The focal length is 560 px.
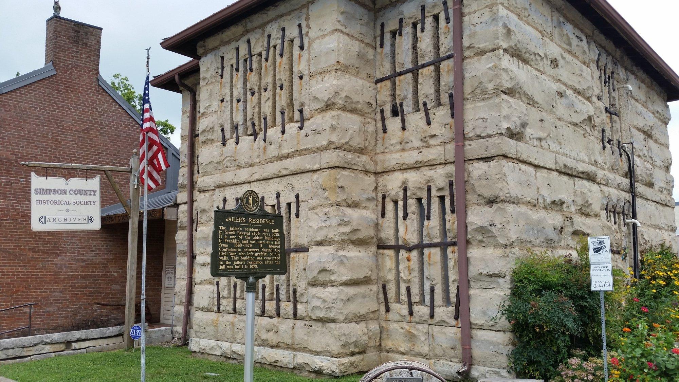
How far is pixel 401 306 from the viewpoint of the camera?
835cm

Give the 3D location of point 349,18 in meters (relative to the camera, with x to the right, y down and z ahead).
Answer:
(0.15, -2.75, 8.90)

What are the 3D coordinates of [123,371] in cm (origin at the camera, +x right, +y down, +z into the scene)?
(-362, 301, 930)

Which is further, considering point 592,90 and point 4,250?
point 4,250

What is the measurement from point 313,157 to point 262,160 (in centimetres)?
133

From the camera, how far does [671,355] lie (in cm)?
556

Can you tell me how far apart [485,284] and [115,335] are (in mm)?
9068

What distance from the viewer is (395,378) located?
230 inches

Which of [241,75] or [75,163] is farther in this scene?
[75,163]

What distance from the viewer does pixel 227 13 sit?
392 inches

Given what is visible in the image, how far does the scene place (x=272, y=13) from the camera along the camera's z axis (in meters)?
9.85

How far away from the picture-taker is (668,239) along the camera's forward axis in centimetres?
1329

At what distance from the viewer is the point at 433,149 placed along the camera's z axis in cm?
828

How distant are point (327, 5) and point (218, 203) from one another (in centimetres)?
413

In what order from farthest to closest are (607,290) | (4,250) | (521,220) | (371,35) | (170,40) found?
(4,250)
(170,40)
(371,35)
(521,220)
(607,290)

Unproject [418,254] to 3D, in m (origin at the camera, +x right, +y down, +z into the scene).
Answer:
(1.18, 0.95, 8.27)

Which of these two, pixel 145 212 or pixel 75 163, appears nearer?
pixel 145 212

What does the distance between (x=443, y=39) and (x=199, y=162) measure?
5454 mm

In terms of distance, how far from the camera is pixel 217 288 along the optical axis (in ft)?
33.3

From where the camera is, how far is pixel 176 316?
12836mm

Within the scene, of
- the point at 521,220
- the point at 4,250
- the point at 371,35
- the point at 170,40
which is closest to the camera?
the point at 521,220

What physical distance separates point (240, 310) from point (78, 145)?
866 centimetres

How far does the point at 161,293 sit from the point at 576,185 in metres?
11.6
